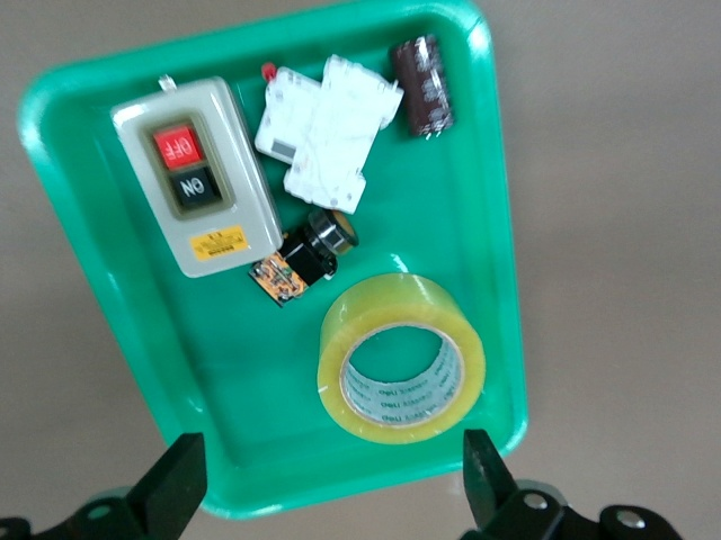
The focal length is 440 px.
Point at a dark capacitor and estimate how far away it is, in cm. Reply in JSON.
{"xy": [423, 86], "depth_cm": 24.3}
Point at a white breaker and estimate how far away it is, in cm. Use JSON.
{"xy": [326, 126], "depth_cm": 23.9}
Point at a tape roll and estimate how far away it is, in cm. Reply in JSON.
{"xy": [402, 358], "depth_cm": 33.8}
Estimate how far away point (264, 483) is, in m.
0.350
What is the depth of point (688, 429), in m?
0.392
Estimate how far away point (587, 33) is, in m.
0.268
